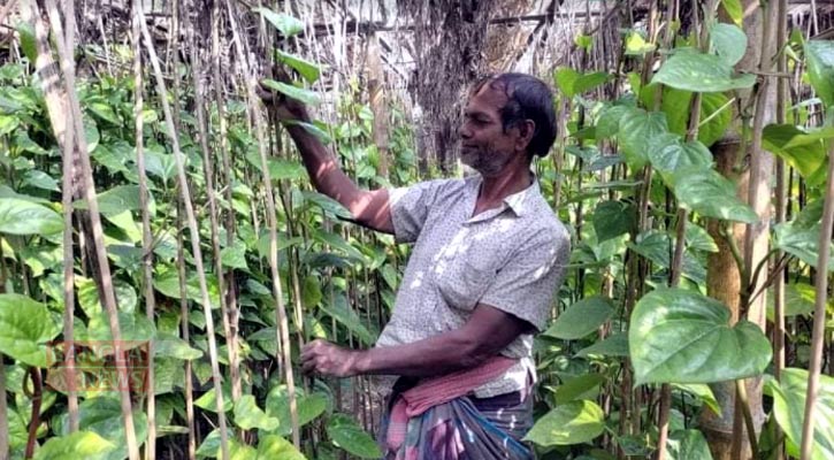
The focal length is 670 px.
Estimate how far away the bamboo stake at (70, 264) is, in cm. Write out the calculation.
Edge pixels: (67, 54), (72, 431)
True size ≈ 29.4 cm
Apparent size = √((72 - 67)² + (431 - 54)²) = 377 px
Distance from the camera = focal length · true size / apparent size = 670 · 29.4 / 377 = 52.2 cm
